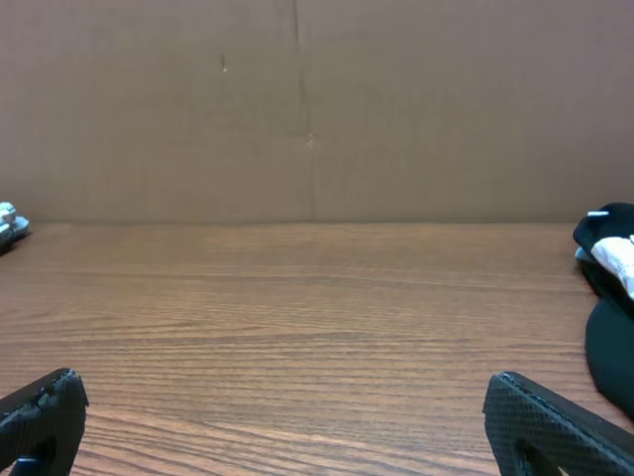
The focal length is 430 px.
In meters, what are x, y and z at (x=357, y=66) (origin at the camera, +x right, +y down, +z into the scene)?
(0.049, -0.211, 0.531)

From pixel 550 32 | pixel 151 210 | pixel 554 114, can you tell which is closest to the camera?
pixel 550 32

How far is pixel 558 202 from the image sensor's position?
0.59 m

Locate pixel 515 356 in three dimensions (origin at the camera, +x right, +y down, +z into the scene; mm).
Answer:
(166, 99, 371)

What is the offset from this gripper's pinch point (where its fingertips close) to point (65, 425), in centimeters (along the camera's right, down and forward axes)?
(-4.4, 0.4, -1.1)

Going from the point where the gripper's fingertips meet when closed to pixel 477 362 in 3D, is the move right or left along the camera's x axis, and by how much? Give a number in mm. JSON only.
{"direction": "right", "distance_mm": 140}

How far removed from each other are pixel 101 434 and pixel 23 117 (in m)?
0.55

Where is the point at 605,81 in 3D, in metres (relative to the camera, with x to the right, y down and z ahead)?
(0.328, -0.179, 0.511)

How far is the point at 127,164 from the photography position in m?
0.65

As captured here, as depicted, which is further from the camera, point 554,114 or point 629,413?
point 554,114

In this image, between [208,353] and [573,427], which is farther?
[208,353]

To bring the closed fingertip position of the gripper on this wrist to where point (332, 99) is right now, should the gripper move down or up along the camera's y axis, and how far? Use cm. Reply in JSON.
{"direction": "up", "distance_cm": 21.3}

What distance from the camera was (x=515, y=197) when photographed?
595 mm

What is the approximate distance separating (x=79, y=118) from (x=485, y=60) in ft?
1.85

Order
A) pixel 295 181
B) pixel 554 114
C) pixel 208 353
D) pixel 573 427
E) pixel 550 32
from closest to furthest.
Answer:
pixel 573 427
pixel 208 353
pixel 550 32
pixel 554 114
pixel 295 181

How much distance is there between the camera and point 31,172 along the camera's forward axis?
0.69m

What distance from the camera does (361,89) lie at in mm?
544

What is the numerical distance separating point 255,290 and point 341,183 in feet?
0.71

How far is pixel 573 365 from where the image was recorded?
35.7cm

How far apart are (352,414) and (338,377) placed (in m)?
0.04

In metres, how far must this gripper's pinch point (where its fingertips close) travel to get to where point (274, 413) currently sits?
0.26

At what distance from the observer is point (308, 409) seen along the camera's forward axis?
330mm

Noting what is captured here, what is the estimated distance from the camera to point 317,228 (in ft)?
2.08

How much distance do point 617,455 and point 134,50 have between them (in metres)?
0.64

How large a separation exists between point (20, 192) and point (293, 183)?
49.5cm

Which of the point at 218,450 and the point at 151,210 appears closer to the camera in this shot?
the point at 218,450

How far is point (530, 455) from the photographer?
8.5 centimetres
